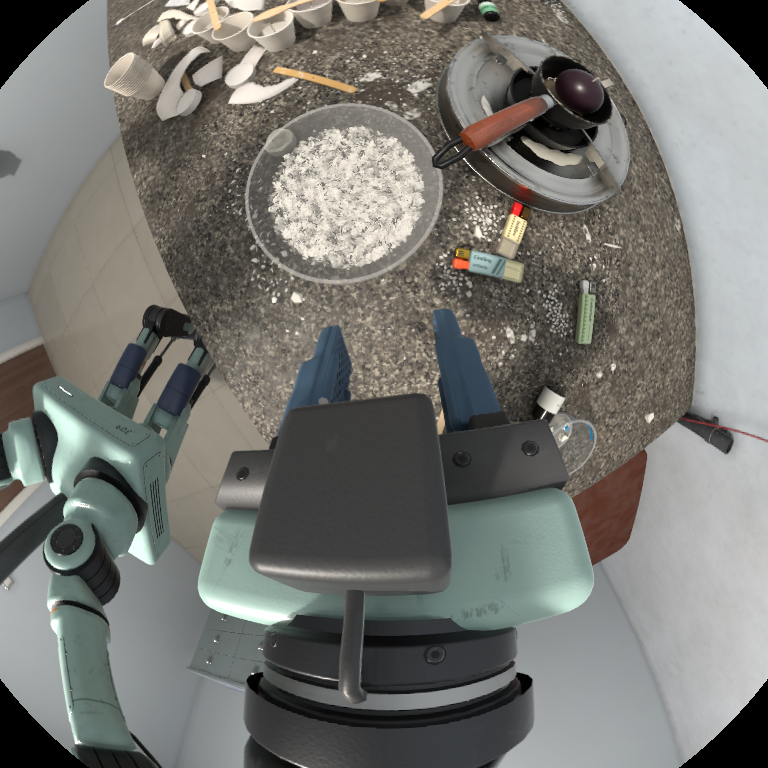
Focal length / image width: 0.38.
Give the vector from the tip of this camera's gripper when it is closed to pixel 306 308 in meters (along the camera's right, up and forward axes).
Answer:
(-0.087, 0.057, 0.145)

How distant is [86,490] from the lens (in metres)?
0.259

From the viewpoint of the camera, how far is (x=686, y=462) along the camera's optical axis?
381 mm

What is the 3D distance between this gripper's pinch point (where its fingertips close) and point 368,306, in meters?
0.156

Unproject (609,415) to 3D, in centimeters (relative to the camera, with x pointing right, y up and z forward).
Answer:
(34.2, -4.8, 34.9)

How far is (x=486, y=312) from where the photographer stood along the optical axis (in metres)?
0.300

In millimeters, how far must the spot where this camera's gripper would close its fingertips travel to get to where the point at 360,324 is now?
159

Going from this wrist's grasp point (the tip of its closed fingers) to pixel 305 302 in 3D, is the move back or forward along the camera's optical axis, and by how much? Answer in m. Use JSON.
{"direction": "forward", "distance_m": 0.142}

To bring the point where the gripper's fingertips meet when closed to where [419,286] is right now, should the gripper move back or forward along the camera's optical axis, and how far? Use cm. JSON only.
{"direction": "forward", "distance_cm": 13.5}

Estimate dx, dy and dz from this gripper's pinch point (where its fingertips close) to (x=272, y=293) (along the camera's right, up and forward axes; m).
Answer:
(-0.125, 0.075, 0.138)

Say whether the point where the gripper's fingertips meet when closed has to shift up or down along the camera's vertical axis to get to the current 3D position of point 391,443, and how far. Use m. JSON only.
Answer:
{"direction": "down", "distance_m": 0.035}

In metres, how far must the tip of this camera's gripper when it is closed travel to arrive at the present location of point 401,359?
0.167

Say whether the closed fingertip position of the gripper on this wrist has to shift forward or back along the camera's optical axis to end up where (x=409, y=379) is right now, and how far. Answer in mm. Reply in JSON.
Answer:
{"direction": "forward", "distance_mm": 175}

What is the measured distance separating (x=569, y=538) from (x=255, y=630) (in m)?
1.822

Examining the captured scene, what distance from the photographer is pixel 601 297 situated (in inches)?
11.23

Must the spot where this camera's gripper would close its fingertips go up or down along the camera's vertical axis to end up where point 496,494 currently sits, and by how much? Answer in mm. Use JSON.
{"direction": "down", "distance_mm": 49}

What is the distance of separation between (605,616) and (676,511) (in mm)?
892

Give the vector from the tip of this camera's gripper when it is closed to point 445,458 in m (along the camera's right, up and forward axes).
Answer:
(0.012, -0.043, -0.088)

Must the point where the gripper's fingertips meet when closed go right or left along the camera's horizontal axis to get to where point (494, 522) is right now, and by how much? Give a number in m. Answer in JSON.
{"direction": "right", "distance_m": 0.020}

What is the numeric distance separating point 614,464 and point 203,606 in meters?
2.761
